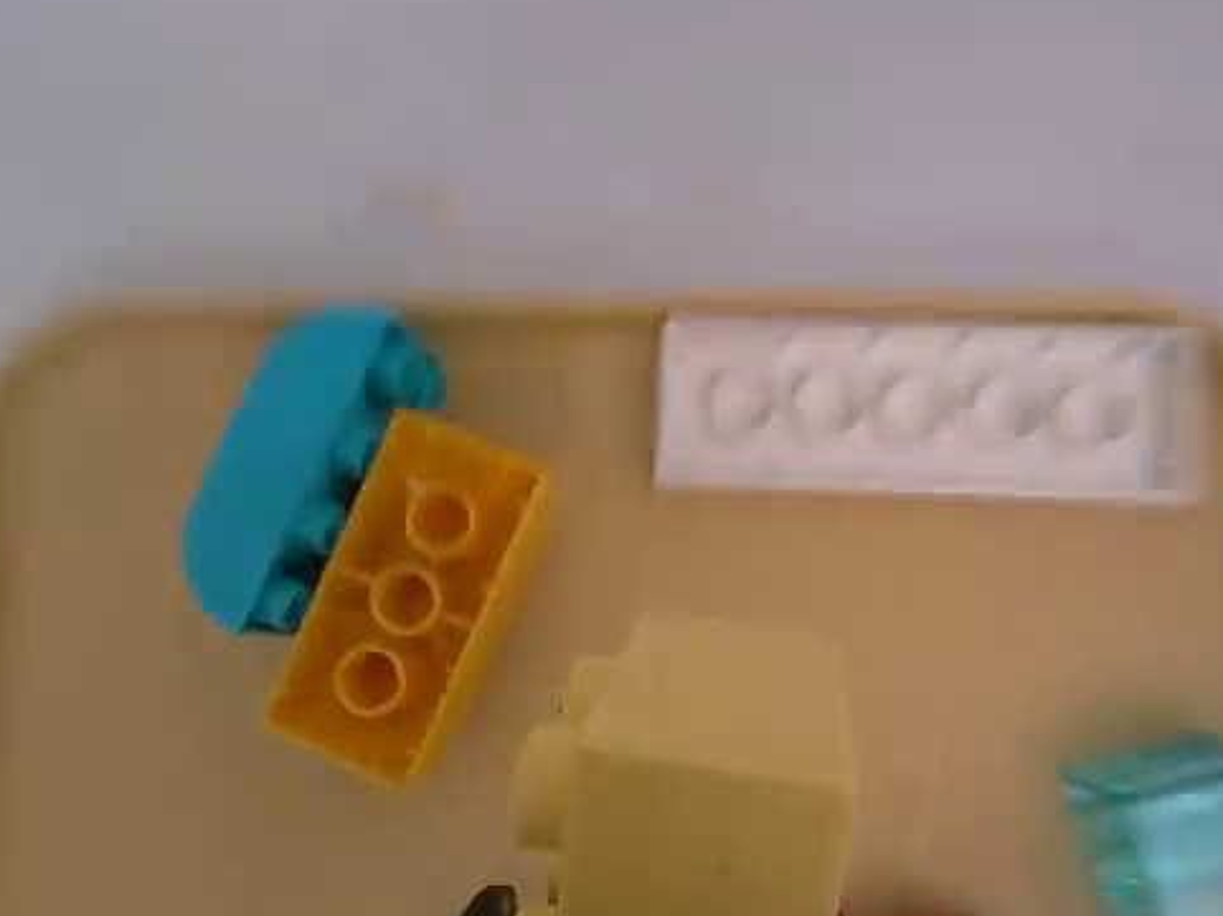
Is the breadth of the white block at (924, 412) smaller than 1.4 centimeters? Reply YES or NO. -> NO
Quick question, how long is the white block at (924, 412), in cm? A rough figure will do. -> 9 centimeters
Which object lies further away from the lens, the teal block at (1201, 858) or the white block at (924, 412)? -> the white block
